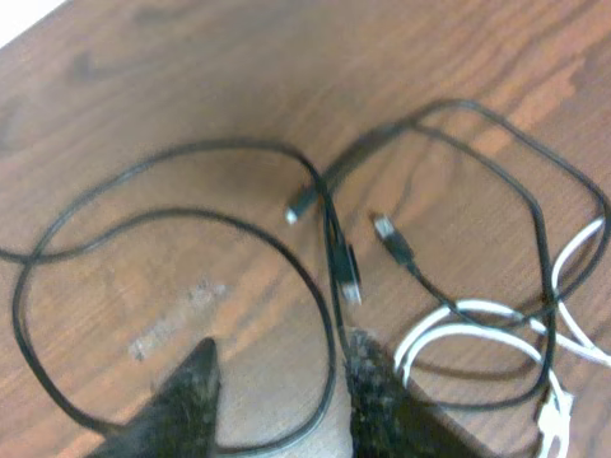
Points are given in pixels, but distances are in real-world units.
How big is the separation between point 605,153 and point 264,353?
26.9 cm

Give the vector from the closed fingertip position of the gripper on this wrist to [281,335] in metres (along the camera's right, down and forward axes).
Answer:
(-0.009, 0.038, 0.186)

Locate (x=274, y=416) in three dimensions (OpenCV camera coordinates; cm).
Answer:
(-2.1, 12.3, 26.9)

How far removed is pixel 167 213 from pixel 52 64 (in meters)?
0.181

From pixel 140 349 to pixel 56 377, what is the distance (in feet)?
0.215

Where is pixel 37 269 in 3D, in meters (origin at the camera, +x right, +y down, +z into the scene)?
(-0.206, 0.031, 0.301)

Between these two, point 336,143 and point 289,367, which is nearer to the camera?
point 289,367

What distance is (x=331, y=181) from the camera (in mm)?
304

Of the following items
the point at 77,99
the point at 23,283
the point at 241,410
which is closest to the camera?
the point at 241,410

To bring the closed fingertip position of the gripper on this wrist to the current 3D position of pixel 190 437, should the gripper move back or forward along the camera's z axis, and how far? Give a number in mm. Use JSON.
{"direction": "back", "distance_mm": 26}

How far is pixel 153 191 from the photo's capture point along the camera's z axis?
310mm

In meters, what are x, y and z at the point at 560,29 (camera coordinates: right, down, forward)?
(0.189, -0.149, 0.320)

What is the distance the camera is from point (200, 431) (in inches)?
3.01

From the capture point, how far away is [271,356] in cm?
27.8

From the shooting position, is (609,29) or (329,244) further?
(609,29)

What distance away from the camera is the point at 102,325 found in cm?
28.9

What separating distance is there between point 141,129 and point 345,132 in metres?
0.162

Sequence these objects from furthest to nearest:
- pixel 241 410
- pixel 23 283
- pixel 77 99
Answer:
pixel 77 99
pixel 23 283
pixel 241 410

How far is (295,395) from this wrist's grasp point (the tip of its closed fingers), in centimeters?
19.2

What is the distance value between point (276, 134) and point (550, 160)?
0.193 m

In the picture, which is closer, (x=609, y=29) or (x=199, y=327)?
(x=199, y=327)

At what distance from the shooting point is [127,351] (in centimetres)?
28.3

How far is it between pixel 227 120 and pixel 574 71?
257mm

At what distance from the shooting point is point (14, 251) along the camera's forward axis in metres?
0.305

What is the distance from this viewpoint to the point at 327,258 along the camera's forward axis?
0.952 feet

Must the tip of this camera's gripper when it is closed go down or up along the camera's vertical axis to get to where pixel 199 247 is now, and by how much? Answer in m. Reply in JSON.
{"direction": "up", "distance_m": 0.021}

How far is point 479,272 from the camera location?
282mm
